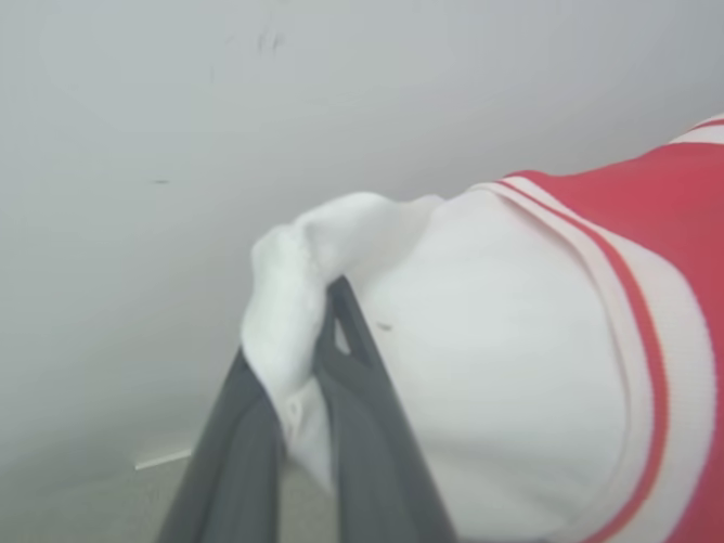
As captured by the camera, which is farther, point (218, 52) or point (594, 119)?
point (594, 119)

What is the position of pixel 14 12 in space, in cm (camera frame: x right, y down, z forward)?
(-20.6, -15.4, 29.2)

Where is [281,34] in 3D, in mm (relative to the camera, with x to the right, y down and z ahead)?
(-56, -163, 354)

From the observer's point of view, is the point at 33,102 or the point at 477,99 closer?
the point at 33,102

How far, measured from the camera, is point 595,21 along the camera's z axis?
0.40m

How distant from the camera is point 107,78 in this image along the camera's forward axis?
330 mm

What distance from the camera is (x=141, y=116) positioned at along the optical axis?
0.35 m

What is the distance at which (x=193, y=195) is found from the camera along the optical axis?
1.305 ft

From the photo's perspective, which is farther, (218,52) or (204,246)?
(204,246)

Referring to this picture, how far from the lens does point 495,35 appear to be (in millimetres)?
395

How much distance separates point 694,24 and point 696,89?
0.187 feet

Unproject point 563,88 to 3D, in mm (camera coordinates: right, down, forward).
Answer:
(161, -148, 432)

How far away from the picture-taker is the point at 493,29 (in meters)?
0.39

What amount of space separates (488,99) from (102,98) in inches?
11.28

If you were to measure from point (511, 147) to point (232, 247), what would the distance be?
248 millimetres

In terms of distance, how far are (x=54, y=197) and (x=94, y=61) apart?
0.10m

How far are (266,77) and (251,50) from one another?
0.86 inches

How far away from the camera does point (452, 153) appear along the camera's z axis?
0.45m

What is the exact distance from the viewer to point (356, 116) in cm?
40.9

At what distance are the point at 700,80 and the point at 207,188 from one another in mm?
417

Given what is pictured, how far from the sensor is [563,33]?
0.41m
